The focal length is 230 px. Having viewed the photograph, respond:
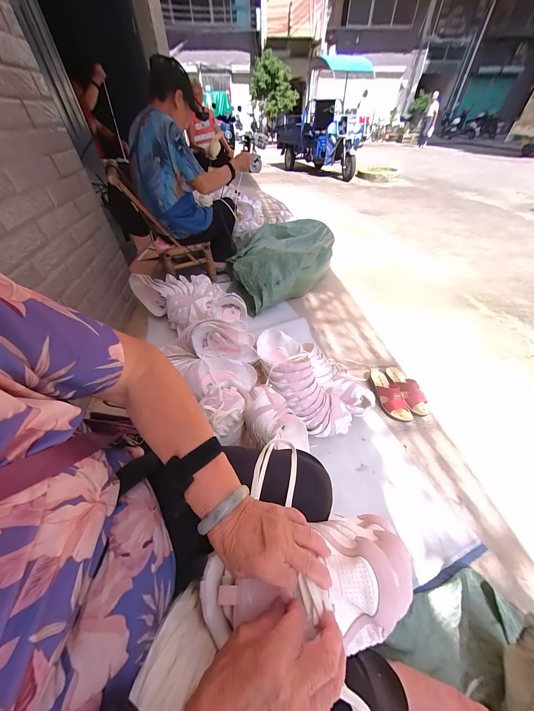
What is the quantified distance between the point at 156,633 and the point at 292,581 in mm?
159

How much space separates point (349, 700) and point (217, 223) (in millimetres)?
1705

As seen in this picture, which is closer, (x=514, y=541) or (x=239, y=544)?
(x=239, y=544)

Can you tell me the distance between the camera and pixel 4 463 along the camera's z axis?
152 millimetres

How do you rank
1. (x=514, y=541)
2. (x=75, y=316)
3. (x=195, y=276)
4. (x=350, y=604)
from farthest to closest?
1. (x=195, y=276)
2. (x=514, y=541)
3. (x=350, y=604)
4. (x=75, y=316)

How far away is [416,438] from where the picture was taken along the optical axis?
2.673 feet

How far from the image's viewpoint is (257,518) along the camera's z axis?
10.09 inches

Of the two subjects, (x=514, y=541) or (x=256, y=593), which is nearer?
(x=256, y=593)

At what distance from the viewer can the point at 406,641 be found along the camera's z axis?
0.483 m

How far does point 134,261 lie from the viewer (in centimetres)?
157.7

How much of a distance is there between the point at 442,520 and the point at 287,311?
3.381 feet

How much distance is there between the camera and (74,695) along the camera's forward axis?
0.176 m

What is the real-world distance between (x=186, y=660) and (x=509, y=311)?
79.72 inches

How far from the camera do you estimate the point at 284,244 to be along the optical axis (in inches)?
48.96

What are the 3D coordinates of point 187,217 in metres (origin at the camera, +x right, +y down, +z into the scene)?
(-0.396, -0.686, 1.160)

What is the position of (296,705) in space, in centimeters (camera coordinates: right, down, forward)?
(2.2, 26.5, 17.7)

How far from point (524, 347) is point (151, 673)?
1753mm

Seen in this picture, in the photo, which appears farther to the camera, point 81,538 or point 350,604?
point 350,604

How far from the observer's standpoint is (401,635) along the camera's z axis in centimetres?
48.7

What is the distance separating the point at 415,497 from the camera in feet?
2.213

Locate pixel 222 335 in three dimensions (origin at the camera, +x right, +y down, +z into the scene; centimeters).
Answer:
(-14.5, -6.4, 76.4)

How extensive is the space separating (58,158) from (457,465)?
1.634m

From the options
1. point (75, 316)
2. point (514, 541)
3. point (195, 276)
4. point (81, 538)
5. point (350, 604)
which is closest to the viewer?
point (81, 538)
